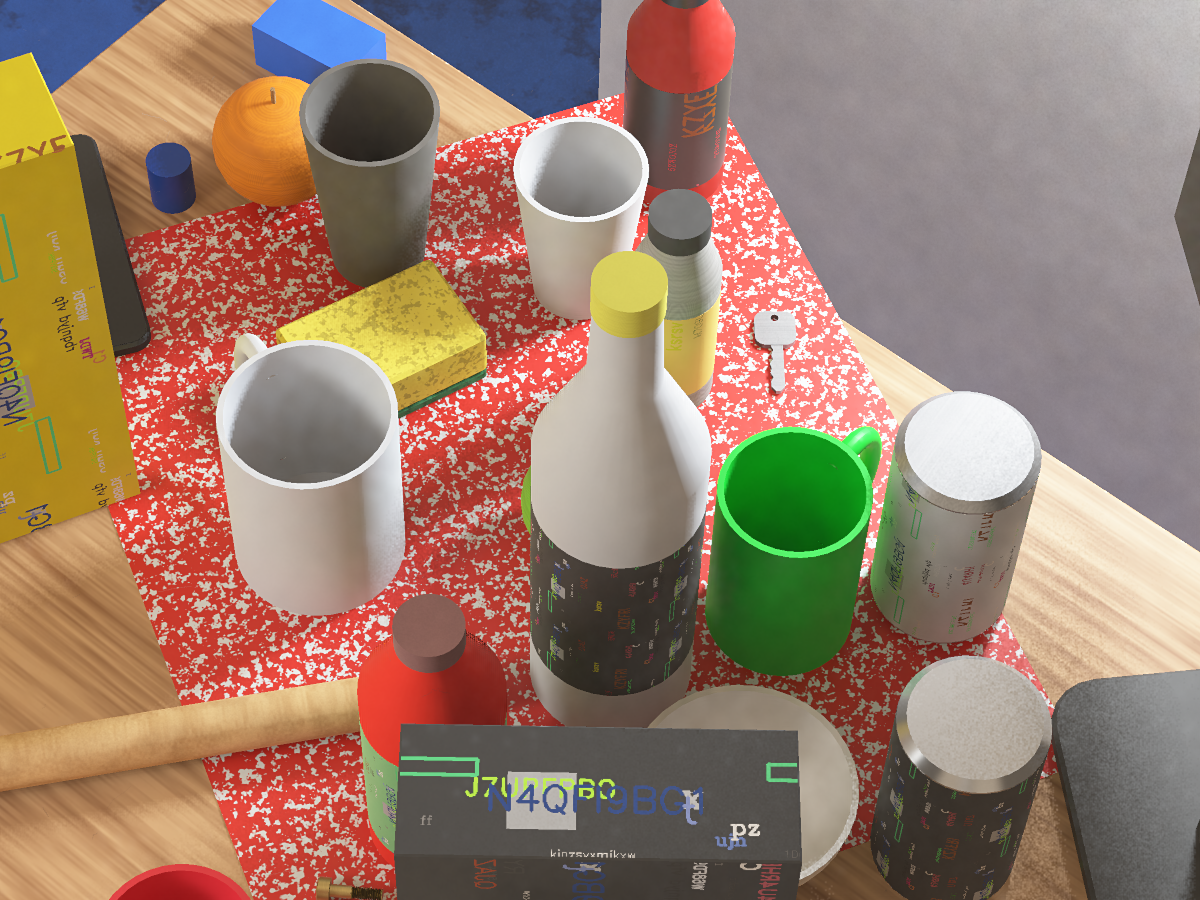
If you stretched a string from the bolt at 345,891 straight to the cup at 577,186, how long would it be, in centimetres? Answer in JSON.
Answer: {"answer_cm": 39}
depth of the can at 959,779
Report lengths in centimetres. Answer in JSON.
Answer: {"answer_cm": 126}
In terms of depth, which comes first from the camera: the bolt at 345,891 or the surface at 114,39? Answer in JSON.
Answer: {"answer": "bolt at 345,891"}
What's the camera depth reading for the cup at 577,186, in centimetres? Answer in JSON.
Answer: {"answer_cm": 152}
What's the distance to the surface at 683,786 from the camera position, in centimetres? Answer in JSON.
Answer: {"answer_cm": 116}
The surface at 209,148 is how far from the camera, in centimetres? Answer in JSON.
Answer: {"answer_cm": 159}
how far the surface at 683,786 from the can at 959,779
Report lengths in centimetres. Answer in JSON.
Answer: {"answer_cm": 15}
